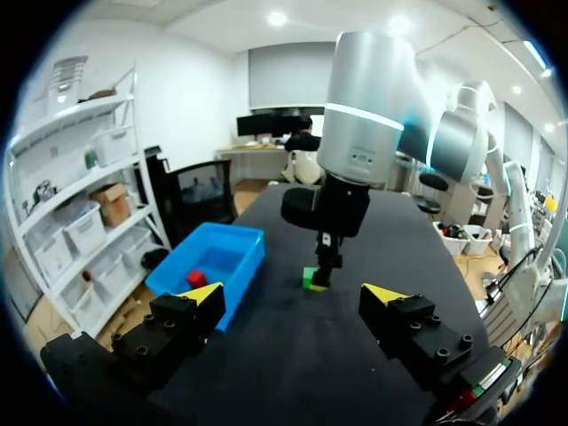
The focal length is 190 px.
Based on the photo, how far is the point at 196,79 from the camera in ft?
5.69

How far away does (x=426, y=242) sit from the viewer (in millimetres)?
466

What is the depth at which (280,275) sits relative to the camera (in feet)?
1.26

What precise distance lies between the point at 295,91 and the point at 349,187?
3370 mm

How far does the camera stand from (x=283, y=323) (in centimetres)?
28.0

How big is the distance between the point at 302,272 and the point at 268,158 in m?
2.99

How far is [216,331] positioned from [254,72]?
3833 millimetres

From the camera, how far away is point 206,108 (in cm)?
211.0

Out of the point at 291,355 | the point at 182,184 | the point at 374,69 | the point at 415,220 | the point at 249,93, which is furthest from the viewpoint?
the point at 249,93

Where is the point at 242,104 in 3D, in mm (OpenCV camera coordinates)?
(-912, -2087, 2927)

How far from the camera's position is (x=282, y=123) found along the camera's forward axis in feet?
9.11

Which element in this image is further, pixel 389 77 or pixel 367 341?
pixel 367 341

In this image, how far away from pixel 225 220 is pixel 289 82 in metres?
2.83

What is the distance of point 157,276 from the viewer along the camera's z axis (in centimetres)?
28.0

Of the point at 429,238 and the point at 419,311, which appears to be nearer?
the point at 419,311

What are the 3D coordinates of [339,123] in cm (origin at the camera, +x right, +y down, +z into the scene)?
(4.8, -9.5, 17.0)

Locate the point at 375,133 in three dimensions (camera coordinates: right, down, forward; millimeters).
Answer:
(83, -83, 160)

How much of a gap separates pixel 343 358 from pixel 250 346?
0.14 meters

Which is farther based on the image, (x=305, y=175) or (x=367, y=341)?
(x=305, y=175)

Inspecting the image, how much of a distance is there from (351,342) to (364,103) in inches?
12.73

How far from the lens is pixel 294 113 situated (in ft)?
10.04

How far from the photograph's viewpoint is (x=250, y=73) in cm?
270.5

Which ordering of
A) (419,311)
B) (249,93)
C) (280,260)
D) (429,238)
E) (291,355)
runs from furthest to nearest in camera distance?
(249,93) > (429,238) > (280,260) > (291,355) > (419,311)
